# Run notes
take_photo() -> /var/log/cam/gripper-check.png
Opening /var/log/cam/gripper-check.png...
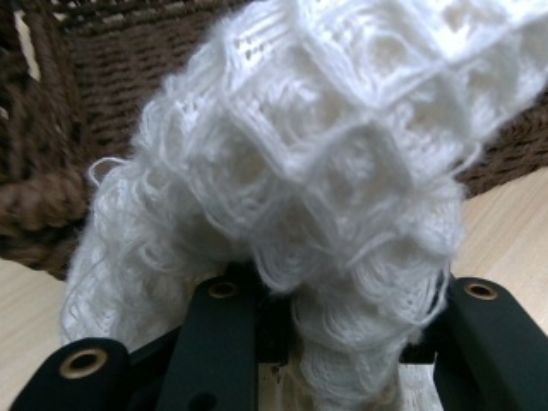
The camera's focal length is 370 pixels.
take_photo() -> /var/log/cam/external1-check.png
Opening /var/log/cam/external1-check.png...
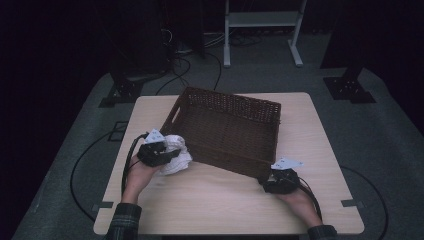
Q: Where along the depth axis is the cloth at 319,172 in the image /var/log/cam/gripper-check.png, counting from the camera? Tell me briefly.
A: Estimated at 56 millimetres.
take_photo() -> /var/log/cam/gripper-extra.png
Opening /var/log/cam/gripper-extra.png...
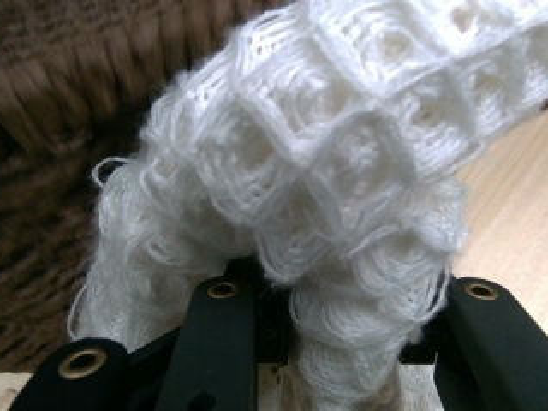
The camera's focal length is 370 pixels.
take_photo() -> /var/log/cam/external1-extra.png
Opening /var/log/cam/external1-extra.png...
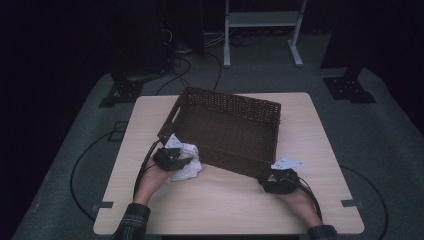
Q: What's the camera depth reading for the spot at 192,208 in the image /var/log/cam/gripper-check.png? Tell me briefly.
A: Its depth is about 69 millimetres.
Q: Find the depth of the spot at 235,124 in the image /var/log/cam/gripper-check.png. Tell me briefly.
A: Close to 58 millimetres.
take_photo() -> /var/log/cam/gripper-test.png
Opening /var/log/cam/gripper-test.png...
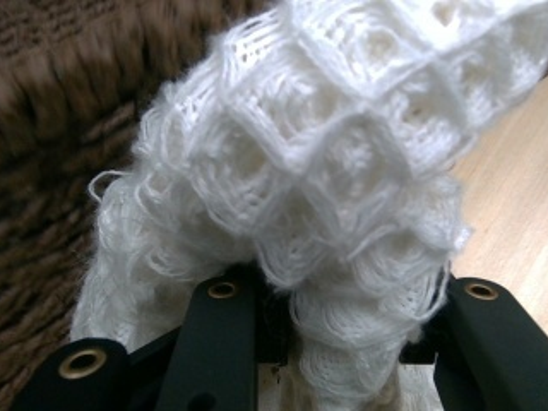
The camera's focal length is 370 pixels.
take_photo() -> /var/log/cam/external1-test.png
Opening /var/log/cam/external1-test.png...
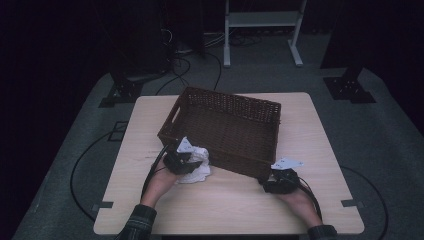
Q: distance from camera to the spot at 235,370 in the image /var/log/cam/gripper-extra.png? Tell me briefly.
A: It's about 55 millimetres away.
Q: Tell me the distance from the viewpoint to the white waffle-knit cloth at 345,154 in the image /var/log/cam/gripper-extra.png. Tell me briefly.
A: Around 55 millimetres.
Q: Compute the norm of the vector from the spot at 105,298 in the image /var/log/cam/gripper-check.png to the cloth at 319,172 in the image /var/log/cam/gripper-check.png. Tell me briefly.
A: That's roughly 59 millimetres.
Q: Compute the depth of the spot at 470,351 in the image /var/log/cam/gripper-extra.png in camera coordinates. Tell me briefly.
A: Looks like 60 millimetres.
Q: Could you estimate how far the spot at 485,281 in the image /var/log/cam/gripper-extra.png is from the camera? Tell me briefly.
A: That's 75 millimetres.
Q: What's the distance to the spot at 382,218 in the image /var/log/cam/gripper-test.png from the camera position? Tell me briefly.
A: Looks like 60 millimetres.
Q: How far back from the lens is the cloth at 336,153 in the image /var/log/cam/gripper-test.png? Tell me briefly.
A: About 56 millimetres.
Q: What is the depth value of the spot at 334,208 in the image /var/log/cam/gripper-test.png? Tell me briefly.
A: Roughly 59 millimetres.
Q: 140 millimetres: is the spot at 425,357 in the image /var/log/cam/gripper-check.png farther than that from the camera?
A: nope
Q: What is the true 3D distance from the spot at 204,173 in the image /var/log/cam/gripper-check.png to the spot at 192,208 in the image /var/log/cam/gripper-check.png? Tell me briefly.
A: I'd say 8 millimetres.
